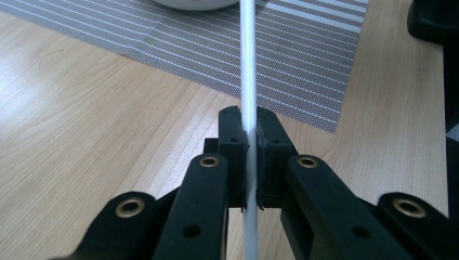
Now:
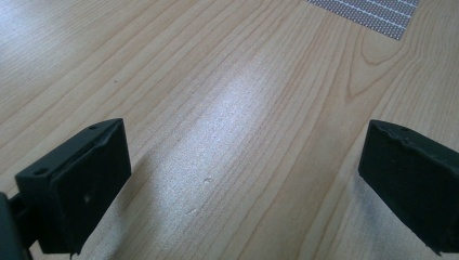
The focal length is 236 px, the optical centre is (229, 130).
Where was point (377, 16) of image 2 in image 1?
[317, 115]
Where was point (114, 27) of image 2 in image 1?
[131, 156]
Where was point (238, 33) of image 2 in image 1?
hidden
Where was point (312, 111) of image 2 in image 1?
hidden
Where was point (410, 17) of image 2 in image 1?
[339, 112]
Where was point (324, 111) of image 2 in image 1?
hidden
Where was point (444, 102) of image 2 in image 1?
[367, 180]
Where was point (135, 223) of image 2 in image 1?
out of view
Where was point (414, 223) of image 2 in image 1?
on the gripper
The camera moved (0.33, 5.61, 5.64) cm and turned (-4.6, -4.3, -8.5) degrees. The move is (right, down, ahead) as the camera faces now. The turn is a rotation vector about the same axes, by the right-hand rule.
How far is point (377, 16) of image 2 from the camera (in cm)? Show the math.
Match in image 1: (317, 115)
Lens distortion: small
Without the rotation = (317, 115) rotated by (4.6, 4.3, 8.5) degrees = (341, 110)
Parallax in y = 110 - 16 = 94 px
Pixels from centre = 110 - 130 = -20 px
Depth = (focal length * move down - pixels from centre * move ahead) / parallax = (236 * 5.61 - (-20) * 5.64) / 94 = (1323.96 - (-112.8)) / 94 = 1436.76 / 94 = 15.3 cm
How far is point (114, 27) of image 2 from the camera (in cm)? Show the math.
Match in image 1: (131, 156)
Lens distortion: small
Without the rotation = (131, 156) rotated by (4.6, 4.3, 8.5) degrees = (150, 124)
Parallax in y = 124 - 27 = 97 px
Pixels from centre = 124 - 130 = -6 px
Depth = (focal length * move down - pixels from centre * move ahead) / parallax = (236 * 5.61 - (-6) * 5.64) / 97 = (1323.96 - (-33.84)) / 97 = 1357.8 / 97 = 14.0 cm
